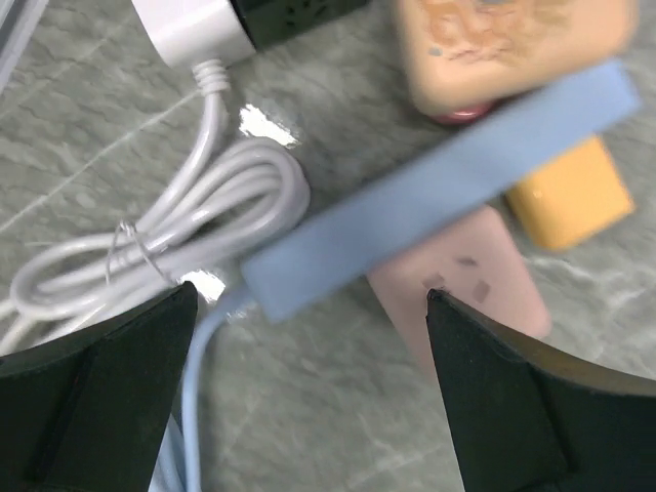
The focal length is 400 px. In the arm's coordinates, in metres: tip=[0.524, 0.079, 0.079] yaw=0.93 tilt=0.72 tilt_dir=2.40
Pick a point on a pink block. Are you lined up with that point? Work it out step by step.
Pink block: pixel (460, 286)
Spot straight below the gripper: (309, 288)
Error right in the picture ≈ 0.057 m
Error up in the picture ≈ 0.002 m
Picture right, in the arm's axes = (cos(yaw), sin(yaw)) = (cos(0.93), sin(0.93)) = (0.598, 0.802)
Picture up, in the arm's axes = (-sin(yaw), cos(yaw)) = (-0.802, 0.598)
Move = error right · picture right + error up · picture up = 0.057 · (0.598, 0.802) + 0.002 · (-0.802, 0.598) = (0.032, 0.047) m
Target = tip + move = (0.524, 0.079) + (0.032, 0.047) = (0.556, 0.126) m
Distance to move = √(0.032² + 0.047²) = 0.057 m
Lined up (within 0.02 m)? 0.057 ≥ 0.02, so no
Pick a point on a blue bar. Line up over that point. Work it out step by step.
Blue bar: pixel (440, 195)
Spot straight below the gripper: (309, 288)
Error right in the picture ≈ 0.050 m
Error up in the picture ≈ 0.037 m
Picture right, in the arm's axes = (cos(yaw), sin(yaw)) = (cos(0.93), sin(0.93)) = (0.598, 0.802)
Picture up, in the arm's axes = (-sin(yaw), cos(yaw)) = (-0.802, 0.598)
Move = error right · picture right + error up · picture up = 0.050 · (0.598, 0.802) + 0.037 · (-0.802, 0.598) = (0.000, 0.062) m
Target = tip + move = (0.524, 0.079) + (0.000, 0.062) = (0.524, 0.141) m
Distance to move = √(0.000² + 0.062²) = 0.062 m
Lined up already (within 0.02 m)? 0.062 ≥ 0.02, so no
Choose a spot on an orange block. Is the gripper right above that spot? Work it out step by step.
Orange block: pixel (569, 195)
Spot straight below the gripper: (309, 288)
Error right in the picture ≈ 0.112 m
Error up in the picture ≈ 0.037 m
Picture right, in the arm's axes = (cos(yaw), sin(yaw)) = (cos(0.93), sin(0.93)) = (0.598, 0.802)
Picture up, in the arm's axes = (-sin(yaw), cos(yaw)) = (-0.802, 0.598)
Move = error right · picture right + error up · picture up = 0.112 · (0.598, 0.802) + 0.037 · (-0.802, 0.598) = (0.037, 0.112) m
Target = tip + move = (0.524, 0.079) + (0.037, 0.112) = (0.561, 0.191) m
Distance to move = √(0.037² + 0.112²) = 0.118 m
Lined up (within 0.02 m)? 0.118 ≥ 0.02, so no
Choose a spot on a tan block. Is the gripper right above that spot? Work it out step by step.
Tan block: pixel (514, 41)
Spot straight below the gripper: (309, 288)
Error right in the picture ≈ 0.053 m
Error up in the picture ≈ 0.079 m
Picture right, in the arm's axes = (cos(yaw), sin(yaw)) = (cos(0.93), sin(0.93)) = (0.598, 0.802)
Picture up, in the arm's axes = (-sin(yaw), cos(yaw)) = (-0.802, 0.598)
Move = error right · picture right + error up · picture up = 0.053 · (0.598, 0.802) + 0.079 · (-0.802, 0.598) = (-0.032, 0.090) m
Target = tip + move = (0.524, 0.079) + (-0.032, 0.090) = (0.492, 0.169) m
Distance to move = √((-0.032)² + 0.090²) = 0.096 m
Lined up (within 0.02 m)? 0.096 ≥ 0.02, so no
